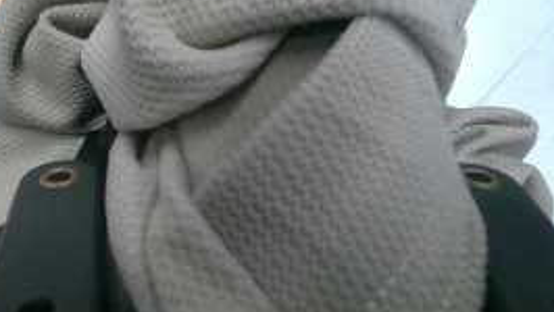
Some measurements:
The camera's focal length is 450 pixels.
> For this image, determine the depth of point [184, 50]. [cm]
6.9 cm from the camera.
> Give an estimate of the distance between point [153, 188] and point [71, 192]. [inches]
I get 0.6 in.
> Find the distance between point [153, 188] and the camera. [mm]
Looks like 75 mm.
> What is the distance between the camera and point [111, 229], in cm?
Looks like 7.0 cm.
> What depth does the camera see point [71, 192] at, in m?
Looks like 0.073 m.
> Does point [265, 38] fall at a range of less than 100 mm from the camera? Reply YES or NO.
YES
